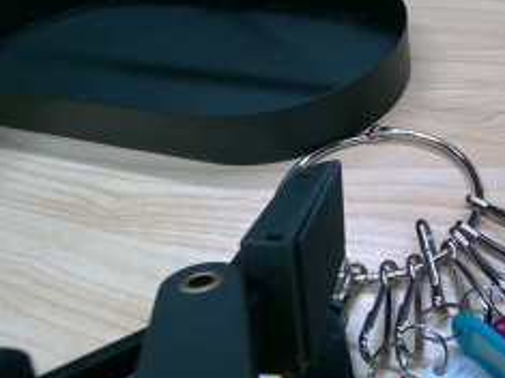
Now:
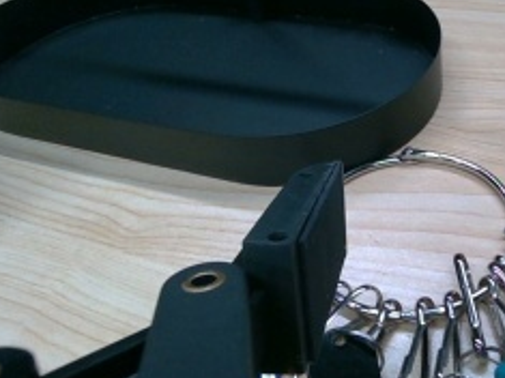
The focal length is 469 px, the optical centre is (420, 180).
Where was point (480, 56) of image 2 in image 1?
[448, 40]
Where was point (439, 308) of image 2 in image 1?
[402, 270]
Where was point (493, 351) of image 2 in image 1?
[453, 307]
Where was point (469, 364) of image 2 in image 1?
[429, 320]
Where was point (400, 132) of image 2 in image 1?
[368, 111]
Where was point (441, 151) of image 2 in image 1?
[408, 128]
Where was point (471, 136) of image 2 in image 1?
[438, 114]
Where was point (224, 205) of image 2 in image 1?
[199, 184]
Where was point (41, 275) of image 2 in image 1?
[20, 254]
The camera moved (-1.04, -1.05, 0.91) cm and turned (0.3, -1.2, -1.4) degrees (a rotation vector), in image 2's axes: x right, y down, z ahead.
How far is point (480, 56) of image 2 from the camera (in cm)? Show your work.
In image 1: (448, 40)
Lens distortion: small
Corrected for the turn = (448, 40) rotated by (-0.3, 1.2, 1.4) degrees = (461, 43)
Shift in x = 461 − 480 = -19 px
Pixels from centre = 461 − 420 = 41 px
Depth = (focal length × move right − pixels from centre × move ahead) / shift = (469 × (-1.04) − 41 × 0.91) / (-19) = (-487.76 − 37.31) / (-19) = -525.07 / (-19) = 27.6 cm
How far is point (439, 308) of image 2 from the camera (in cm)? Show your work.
In image 1: (402, 270)
Lens distortion: small
Corrected for the turn = (402, 270) rotated by (-0.3, 1.2, 1.4) degrees = (410, 272)
Shift in y = 272 − 308 = -36 px
Pixels from centre = 272 − 180 = 92 px
Depth = (focal length × move down − pixels from centre × move ahead) / shift = (469 × (-1.05) − 92 × 0.91) / (-36) = (-492.45 − 83.72) / (-36) = -576.17 / (-36) = 16.0 cm
